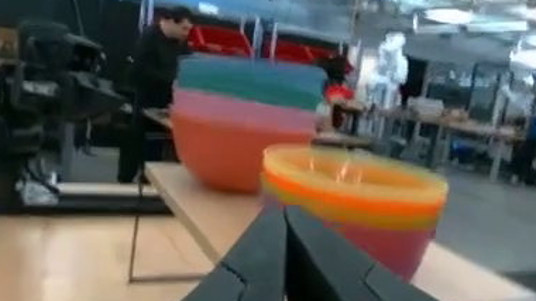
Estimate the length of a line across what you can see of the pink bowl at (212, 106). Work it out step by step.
Actual size ≈ 13.5 cm
Edge pixels: (174, 100), (314, 125)
Size in the image = √((314 - 174)² + (125 - 100)²) = 142 px
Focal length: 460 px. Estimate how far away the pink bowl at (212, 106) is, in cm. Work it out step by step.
Distance = focal length × actual size / size in the image = 460 × 13.5 / 142 = 43.7 cm
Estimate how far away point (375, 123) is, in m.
3.717
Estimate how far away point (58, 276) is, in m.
0.540
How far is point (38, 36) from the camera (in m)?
0.627
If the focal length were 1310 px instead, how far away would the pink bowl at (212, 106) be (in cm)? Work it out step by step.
Distance = focal length × actual size / size in the image = 1310 × 13.5 / 142 = 124.5 cm
